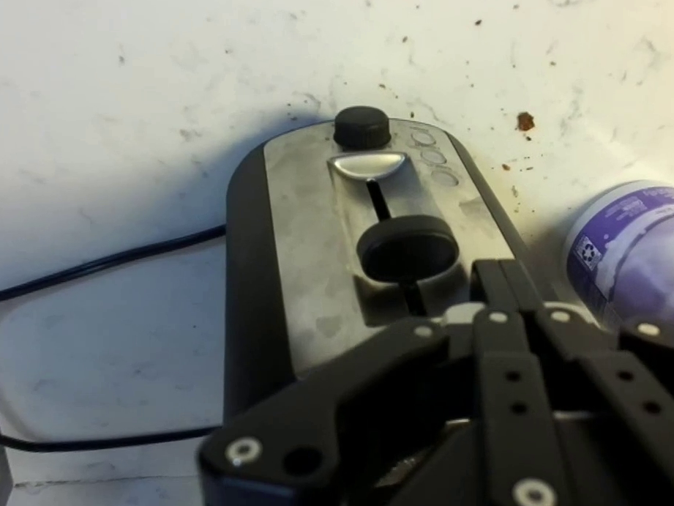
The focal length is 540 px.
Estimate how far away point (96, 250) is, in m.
0.323
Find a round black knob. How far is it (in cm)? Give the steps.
Position in the image: (361, 124)
Opposite edges: (334, 128), (388, 128)
Size in the image = 388 − 334 = 54 px
Physical size ≈ 2.7 cm
Distance from the camera = focal length × physical size ÷ size in the image = 540 × 2.7 ÷ 54 = 27.0 cm
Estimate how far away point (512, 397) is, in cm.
9.2
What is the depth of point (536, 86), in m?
0.324
